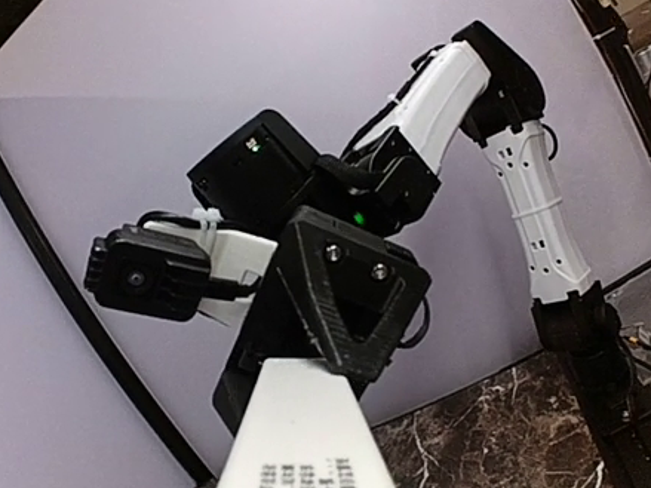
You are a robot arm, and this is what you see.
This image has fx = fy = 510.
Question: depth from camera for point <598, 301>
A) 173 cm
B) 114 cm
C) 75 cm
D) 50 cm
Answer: D

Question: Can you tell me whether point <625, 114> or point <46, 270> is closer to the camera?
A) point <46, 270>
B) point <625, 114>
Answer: B

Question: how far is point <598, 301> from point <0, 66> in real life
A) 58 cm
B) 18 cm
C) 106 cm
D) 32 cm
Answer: C

